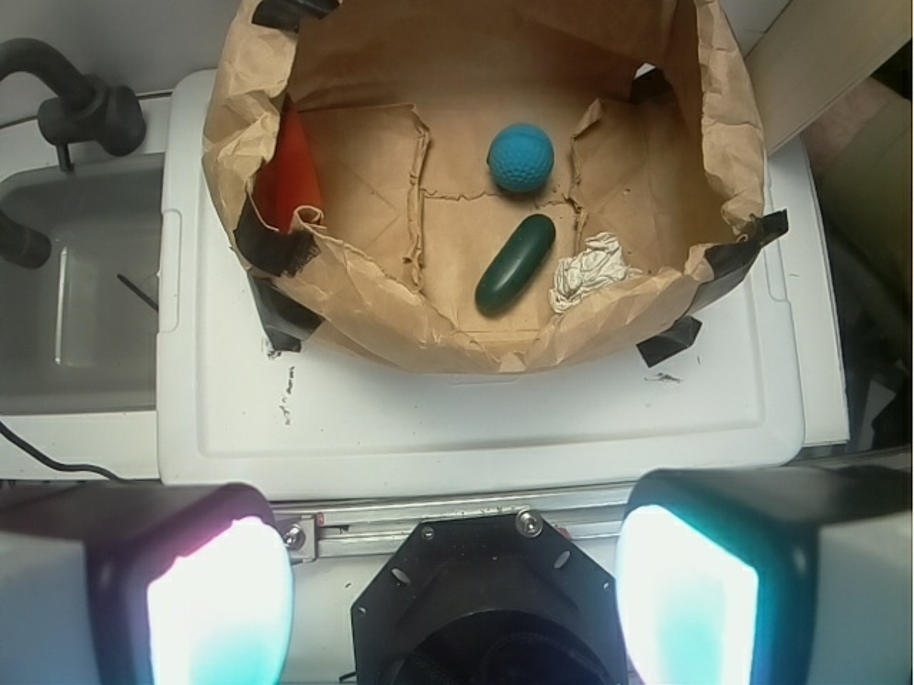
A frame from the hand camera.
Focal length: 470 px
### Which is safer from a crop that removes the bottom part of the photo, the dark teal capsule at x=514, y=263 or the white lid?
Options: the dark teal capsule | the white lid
the dark teal capsule

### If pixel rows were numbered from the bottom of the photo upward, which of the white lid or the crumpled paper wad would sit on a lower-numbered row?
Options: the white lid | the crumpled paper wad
the white lid

